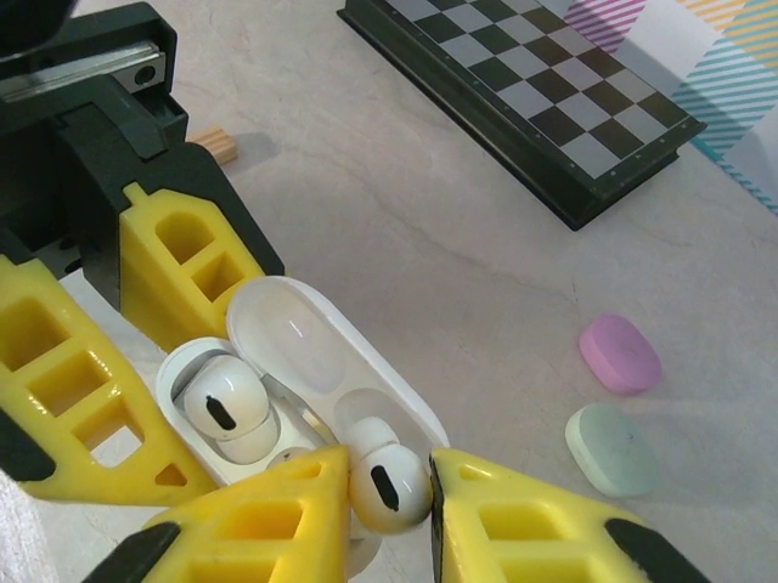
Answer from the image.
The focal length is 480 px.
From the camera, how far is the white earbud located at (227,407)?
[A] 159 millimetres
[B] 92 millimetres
[B] 92 millimetres
